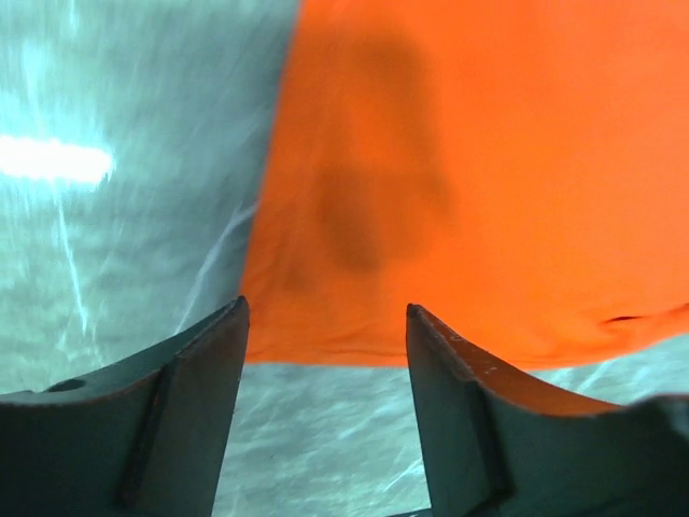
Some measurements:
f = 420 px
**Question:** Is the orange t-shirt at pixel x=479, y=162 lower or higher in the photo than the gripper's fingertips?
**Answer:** Higher.

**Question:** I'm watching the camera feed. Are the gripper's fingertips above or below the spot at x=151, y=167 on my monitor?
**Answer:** Below.

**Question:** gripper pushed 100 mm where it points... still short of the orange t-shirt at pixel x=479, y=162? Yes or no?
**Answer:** No.

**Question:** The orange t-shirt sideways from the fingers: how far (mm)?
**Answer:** 64 mm to the right.

